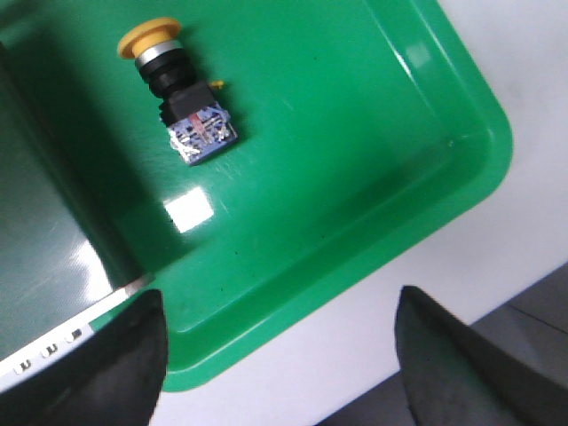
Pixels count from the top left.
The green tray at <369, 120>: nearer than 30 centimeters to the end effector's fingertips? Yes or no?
Yes.
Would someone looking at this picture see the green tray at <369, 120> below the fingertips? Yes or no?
No.
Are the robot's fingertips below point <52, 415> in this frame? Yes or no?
No.
